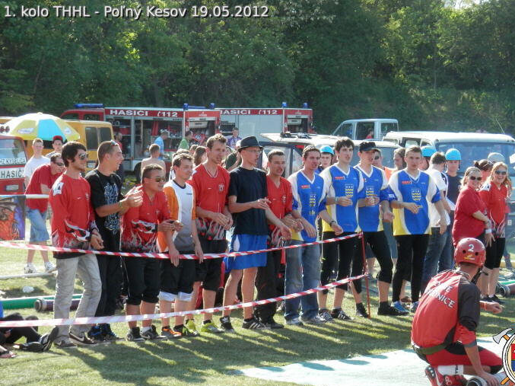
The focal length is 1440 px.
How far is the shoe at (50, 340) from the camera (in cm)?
1255.0
